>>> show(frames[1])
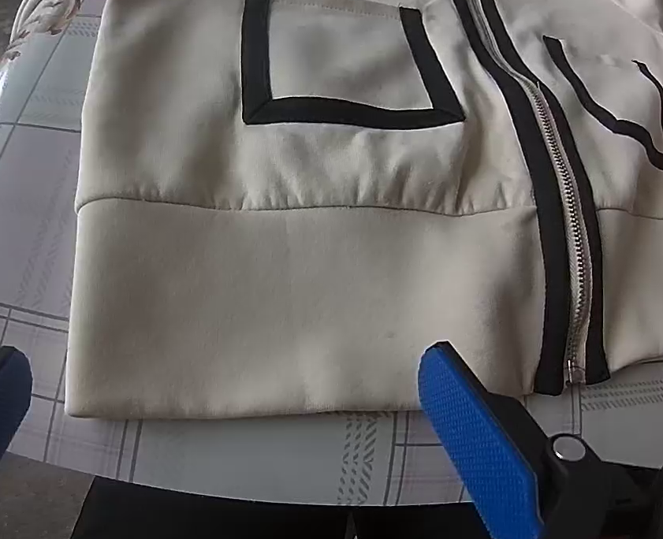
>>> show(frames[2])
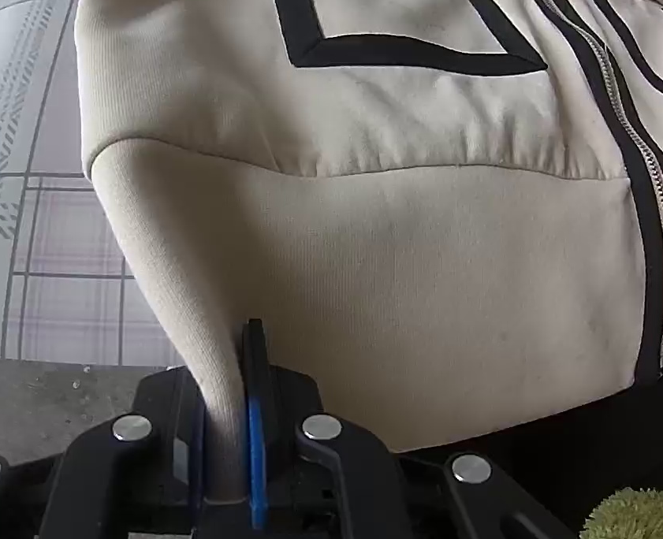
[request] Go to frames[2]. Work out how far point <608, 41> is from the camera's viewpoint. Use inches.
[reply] 10 inches
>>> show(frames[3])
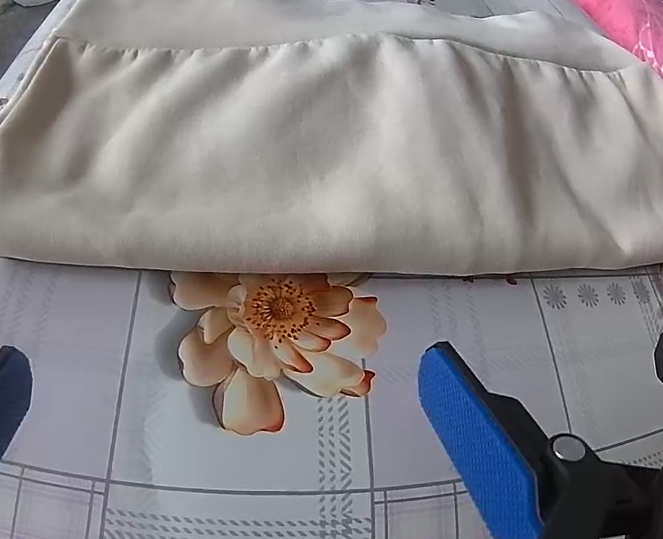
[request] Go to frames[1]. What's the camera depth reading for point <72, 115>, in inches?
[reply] 9 inches
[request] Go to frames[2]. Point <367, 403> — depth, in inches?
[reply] 5 inches
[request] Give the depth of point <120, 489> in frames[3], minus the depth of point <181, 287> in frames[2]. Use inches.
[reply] 2 inches
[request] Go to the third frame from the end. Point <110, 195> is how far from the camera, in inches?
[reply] 8 inches
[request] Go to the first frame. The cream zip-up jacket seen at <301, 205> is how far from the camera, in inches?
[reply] 8 inches
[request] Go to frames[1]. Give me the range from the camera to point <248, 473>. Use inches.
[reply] 7 inches
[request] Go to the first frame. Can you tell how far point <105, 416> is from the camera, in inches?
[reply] 6 inches
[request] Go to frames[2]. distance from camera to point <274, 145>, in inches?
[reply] 6 inches
